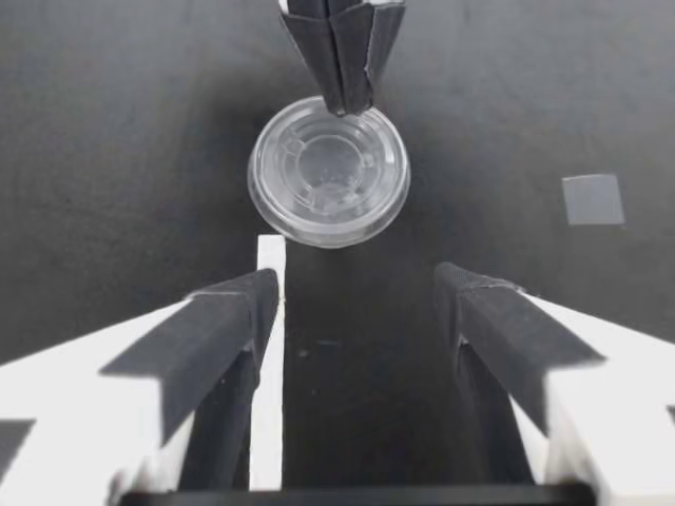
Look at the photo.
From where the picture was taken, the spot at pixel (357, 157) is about 8.5 inches away.
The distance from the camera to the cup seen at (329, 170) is 8.5 inches.
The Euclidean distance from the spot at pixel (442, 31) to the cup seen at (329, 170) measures 2.8 inches.
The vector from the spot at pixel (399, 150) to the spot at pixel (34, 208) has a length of 4.7 inches.
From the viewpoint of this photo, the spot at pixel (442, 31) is 9.6 inches away.
